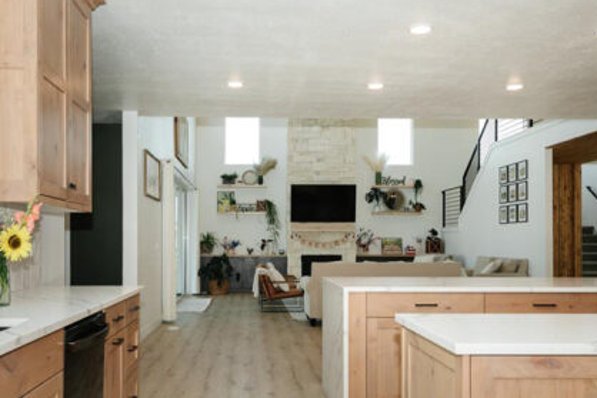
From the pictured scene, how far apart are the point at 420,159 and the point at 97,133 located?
7625 millimetres

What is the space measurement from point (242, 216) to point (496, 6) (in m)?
8.58

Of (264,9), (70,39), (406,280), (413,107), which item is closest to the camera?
(70,39)

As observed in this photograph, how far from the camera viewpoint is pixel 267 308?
8.54m

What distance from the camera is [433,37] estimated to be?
12.0 ft

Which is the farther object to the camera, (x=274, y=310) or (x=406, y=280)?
(x=274, y=310)

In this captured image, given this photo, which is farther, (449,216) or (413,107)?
(449,216)

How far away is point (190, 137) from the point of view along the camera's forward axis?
10.6 metres

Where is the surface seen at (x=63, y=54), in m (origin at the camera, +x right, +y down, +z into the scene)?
(-1.13, -0.69, 2.51)

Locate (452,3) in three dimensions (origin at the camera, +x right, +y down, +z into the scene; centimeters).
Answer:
(88, -112, 315)

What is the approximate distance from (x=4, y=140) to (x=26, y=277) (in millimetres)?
1101

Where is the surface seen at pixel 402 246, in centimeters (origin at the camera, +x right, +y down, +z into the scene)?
(223, 103, 1146)

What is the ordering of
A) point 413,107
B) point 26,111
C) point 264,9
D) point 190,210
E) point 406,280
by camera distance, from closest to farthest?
1. point 26,111
2. point 264,9
3. point 406,280
4. point 413,107
5. point 190,210

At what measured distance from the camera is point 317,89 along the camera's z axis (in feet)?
15.8

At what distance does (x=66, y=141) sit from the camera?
2542 millimetres

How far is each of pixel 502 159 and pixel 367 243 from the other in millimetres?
3435

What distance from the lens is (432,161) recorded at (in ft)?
39.0

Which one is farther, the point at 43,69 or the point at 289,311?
the point at 289,311

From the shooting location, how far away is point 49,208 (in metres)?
3.10

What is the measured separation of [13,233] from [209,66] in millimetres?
2371

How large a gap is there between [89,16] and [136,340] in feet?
6.11

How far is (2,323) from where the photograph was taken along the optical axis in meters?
1.73

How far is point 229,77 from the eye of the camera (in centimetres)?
442
